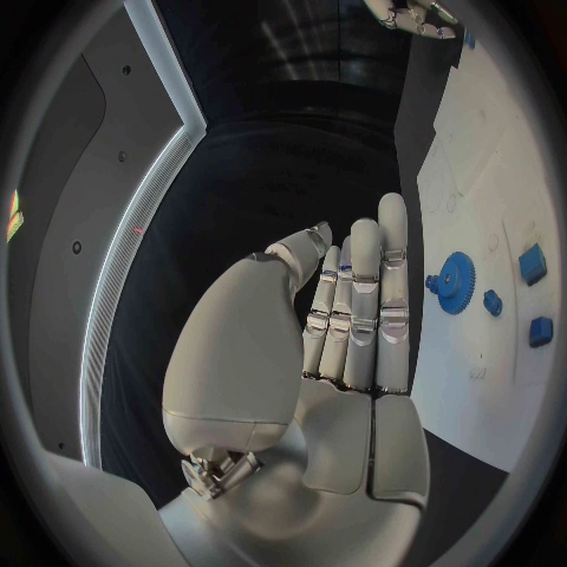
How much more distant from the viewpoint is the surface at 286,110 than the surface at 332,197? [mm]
335 mm
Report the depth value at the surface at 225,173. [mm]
904 mm
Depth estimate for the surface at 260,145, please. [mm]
894 mm
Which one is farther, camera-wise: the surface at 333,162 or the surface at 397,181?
the surface at 333,162
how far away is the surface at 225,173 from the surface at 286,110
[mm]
659 mm
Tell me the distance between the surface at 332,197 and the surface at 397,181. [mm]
347 mm
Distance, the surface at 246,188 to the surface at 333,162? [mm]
475 mm
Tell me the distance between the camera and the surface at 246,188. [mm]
796 mm
